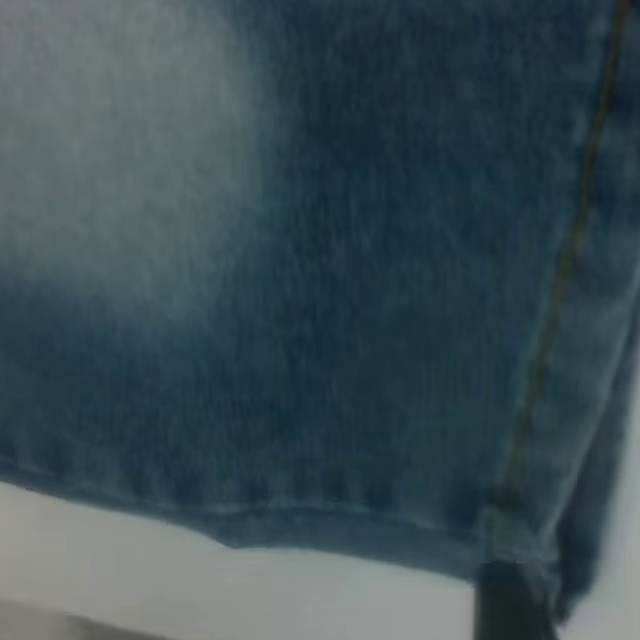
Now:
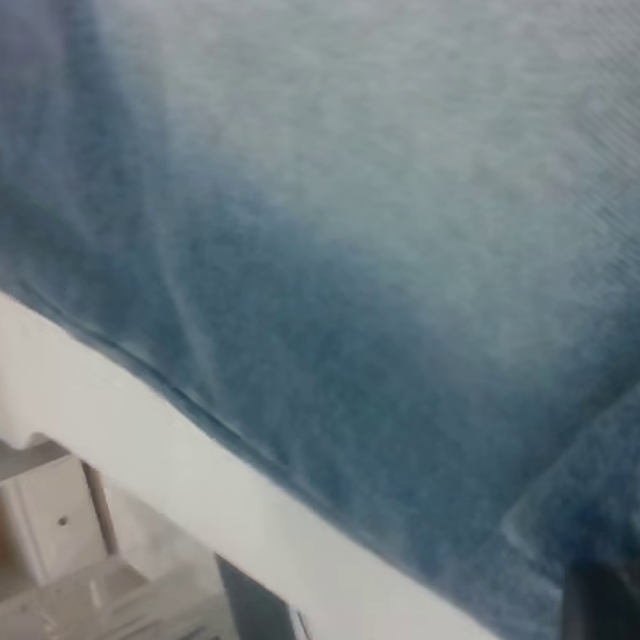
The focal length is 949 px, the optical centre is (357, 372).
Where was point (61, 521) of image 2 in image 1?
out of view
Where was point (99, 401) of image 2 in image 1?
out of view
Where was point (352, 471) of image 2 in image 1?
[74, 440]
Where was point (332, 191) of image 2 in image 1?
[41, 238]
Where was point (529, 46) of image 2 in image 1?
[168, 133]
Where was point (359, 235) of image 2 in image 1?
[64, 265]
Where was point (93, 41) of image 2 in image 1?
out of view
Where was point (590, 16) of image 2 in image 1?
[200, 115]
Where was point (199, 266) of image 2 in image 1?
out of view
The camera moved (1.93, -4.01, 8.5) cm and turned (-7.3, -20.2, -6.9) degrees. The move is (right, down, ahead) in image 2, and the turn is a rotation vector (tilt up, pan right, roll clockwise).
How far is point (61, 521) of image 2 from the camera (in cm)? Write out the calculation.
Match in image 1: out of view, so can't triangulate
Depth by eye ≈ 299.2 cm
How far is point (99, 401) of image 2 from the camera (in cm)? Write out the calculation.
Match in image 1: out of view, so can't triangulate
Depth by eye ≈ 35.7 cm
